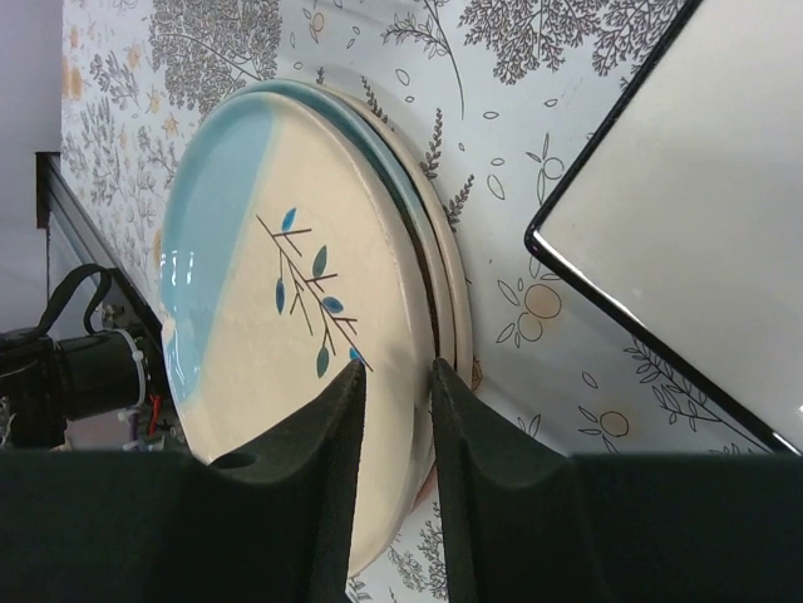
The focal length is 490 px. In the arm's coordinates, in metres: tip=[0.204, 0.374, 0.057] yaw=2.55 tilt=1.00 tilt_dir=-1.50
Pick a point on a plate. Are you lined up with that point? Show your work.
Plate: at (274, 294)
Going straight down, the gripper lands at: (456, 354)
Gap right in the image ≈ -0.092 m
Gap up in the image ≈ 0.014 m
Image right, in the arm's axes = (cos(yaw), sin(yaw)) = (cos(2.55), sin(2.55)) = (-0.830, 0.558)
Image up, in the arm's axes = (-sin(yaw), cos(yaw)) = (-0.558, -0.830)
Move = gap right × image right + gap up × image up = -0.092 × (-0.830, 0.558) + 0.014 × (-0.558, -0.830) = (0.069, -0.063) m
New position = tip + move = (0.204, 0.374) + (0.069, -0.063) = (0.273, 0.311) m
Distance to move = √(0.069² + (-0.063)²) = 0.093 m
Lined up (within 0.02 m)? 0.093 ≥ 0.02, so no
